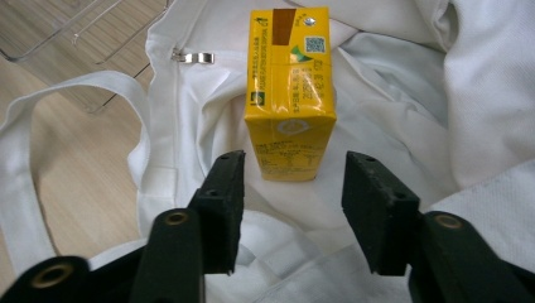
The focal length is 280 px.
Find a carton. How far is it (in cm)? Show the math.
Position in the image: (290, 82)
Opposite edges: (246, 94), (333, 94)
Apparent size = 333 - 246 = 87 px
True size: about 3.8 cm
Depth = focal length * true size / apparent size = 280 * 3.8 / 87 = 12.2 cm
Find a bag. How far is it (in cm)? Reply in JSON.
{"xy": [405, 95], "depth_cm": 22.8}
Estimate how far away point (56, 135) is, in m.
0.244
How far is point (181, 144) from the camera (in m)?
0.204
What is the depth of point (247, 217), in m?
0.160
